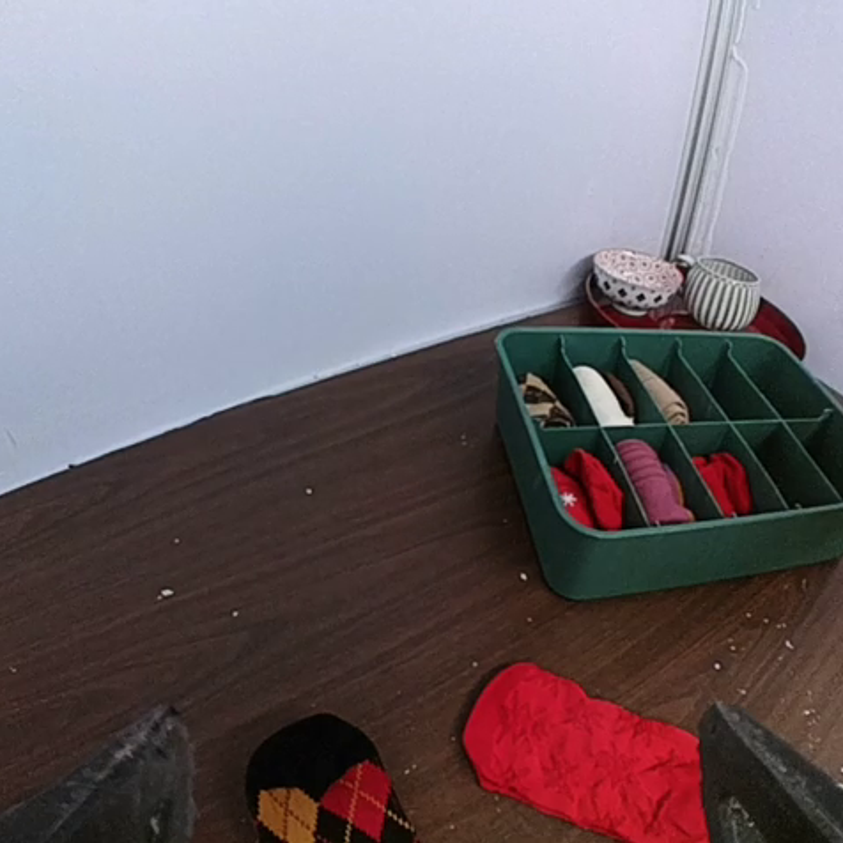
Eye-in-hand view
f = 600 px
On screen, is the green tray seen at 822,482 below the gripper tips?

No.

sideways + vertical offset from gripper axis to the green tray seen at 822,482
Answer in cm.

Aligning the claw with the green tray seen at 822,482 in the gripper's own frame takes 29.7 cm to the right and 11.3 cm down.

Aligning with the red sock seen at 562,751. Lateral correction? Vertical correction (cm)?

For the TCP to aim directly at the red sock seen at 562,751, the required in-plane correction is 6.6 cm to the right and 19.8 cm down.

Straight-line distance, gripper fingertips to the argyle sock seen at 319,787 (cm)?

Right now, the argyle sock seen at 319,787 is 23.3 cm from the gripper tips.

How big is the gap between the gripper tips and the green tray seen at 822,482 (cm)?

The Euclidean distance from the gripper fingertips to the green tray seen at 822,482 is 43.4 cm.

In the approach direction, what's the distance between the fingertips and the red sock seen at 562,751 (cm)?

Projected onto the approach axis, the distance from the fingertips to the red sock seen at 562,751 comes to 13.7 cm.

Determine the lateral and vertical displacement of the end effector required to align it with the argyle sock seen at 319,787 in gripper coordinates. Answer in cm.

Aligning the claw with the argyle sock seen at 319,787 in the tool frame takes 6.6 cm to the left and 19.5 cm down.

